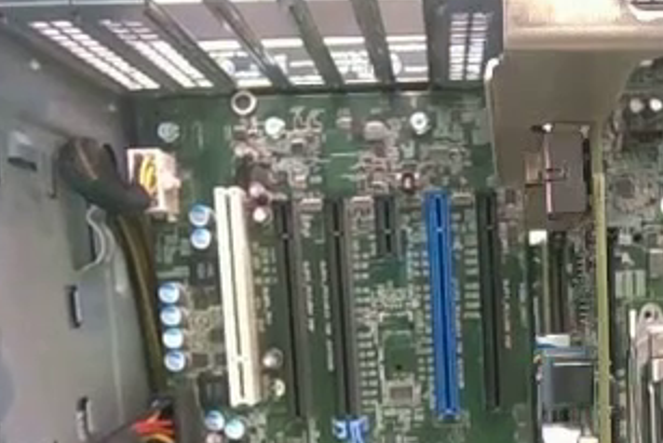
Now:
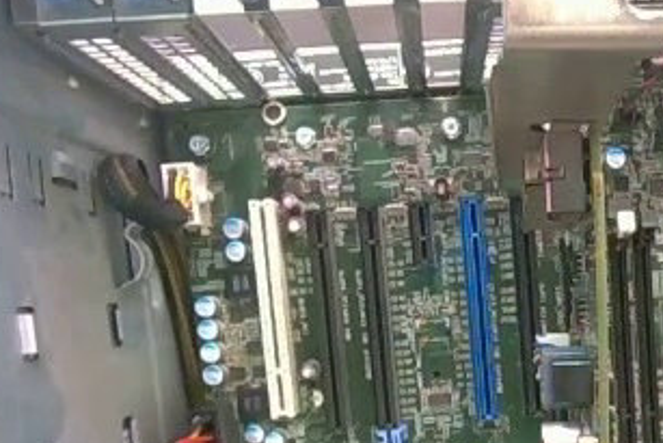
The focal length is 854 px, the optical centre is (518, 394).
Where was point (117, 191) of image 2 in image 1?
[77, 173]
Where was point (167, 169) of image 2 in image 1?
[133, 154]
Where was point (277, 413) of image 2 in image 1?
[237, 401]
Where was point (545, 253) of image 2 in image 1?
[510, 250]
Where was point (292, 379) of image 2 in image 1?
[254, 367]
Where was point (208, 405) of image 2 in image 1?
[169, 390]
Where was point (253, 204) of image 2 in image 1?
[219, 192]
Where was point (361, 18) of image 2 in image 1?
[321, 11]
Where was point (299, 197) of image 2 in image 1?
[266, 187]
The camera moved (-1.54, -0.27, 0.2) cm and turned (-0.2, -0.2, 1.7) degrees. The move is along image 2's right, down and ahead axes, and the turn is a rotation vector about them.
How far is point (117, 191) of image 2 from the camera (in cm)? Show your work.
Match in image 1: (77, 173)
Lens distortion: small
With the camera's turn undone = (77, 173) rotated by (0.2, 0.2, -1.7) degrees = (74, 183)
Shift in x = 74 − 117 = -43 px
Pixels from centre = 74 − 518 = -444 px
Depth = (focal length × move right − pixels from centre × move ahead) ÷ shift = (854 × (-1.54) − (-444) × 0.2) ÷ (-43) = (-1315.16 − (-88.8)) ÷ (-43) = -1226.36 ÷ (-43) = 28.5 cm
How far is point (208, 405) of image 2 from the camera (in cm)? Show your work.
Match in image 1: (169, 390)
Lens distortion: small
With the camera's turn undone = (169, 390) rotated by (0.2, 0.2, -1.7) degrees = (172, 397)
Shift in x = 172 − 208 = -36 px
Pixels from centre = 172 − 518 = -346 px
Depth = (focal length × move right − pixels from centre × move ahead) ÷ shift = (854 × (-1.54) − (-346) × 0.2) ÷ (-36) = (-1315.16 − (-69.2)) ÷ (-36) = -1245.96 ÷ (-36) = 34.6 cm
